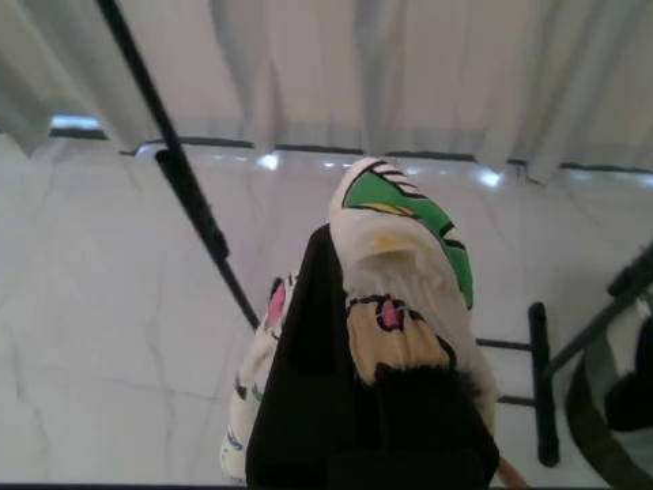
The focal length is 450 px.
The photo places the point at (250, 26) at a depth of 4.1 ft.
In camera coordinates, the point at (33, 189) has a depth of 5.2 ft.
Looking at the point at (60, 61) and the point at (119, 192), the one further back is the point at (119, 192).
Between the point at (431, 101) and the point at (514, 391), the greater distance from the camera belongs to the point at (431, 101).
